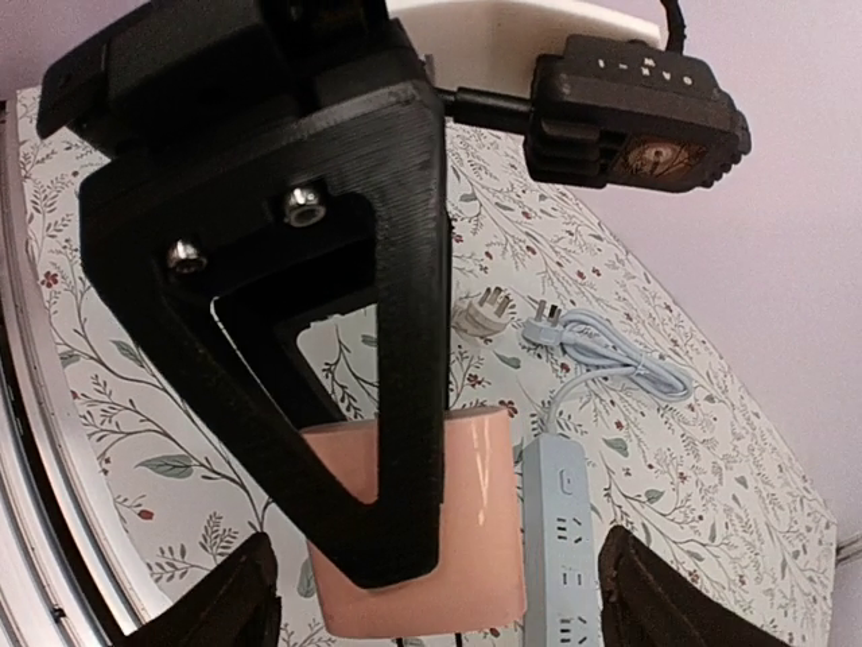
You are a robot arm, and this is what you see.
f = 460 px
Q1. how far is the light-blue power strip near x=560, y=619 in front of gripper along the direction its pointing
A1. 7.3 cm

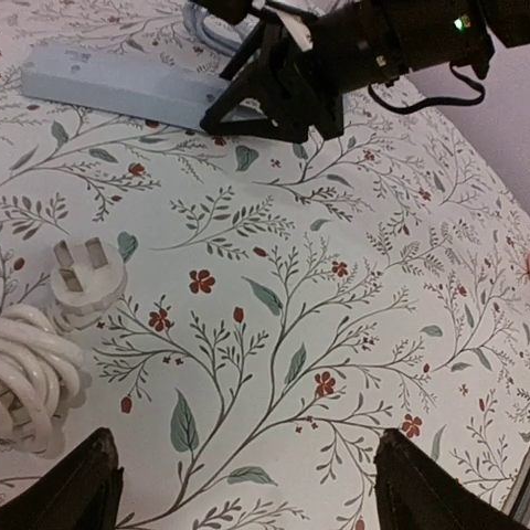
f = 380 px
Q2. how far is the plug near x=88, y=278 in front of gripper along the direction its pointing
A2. 7.0 cm

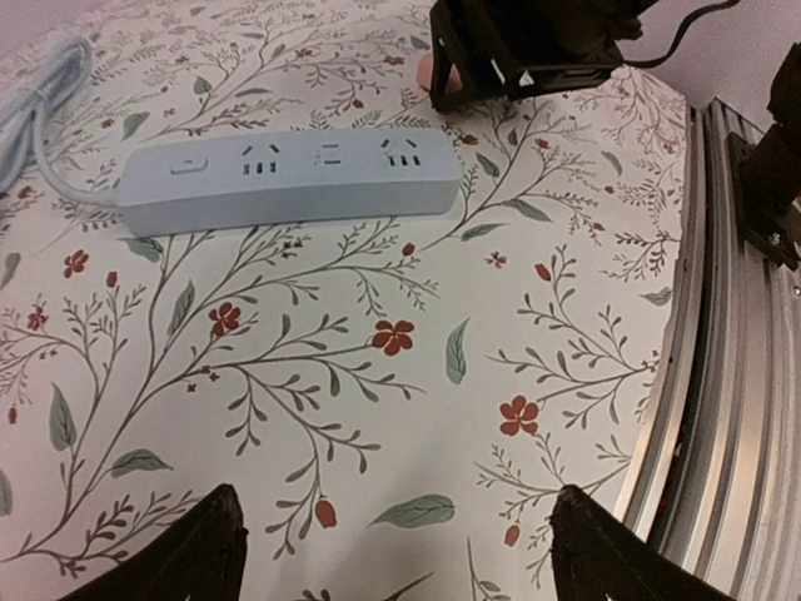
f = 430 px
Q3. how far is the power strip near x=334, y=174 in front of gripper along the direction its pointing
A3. 13.5 cm

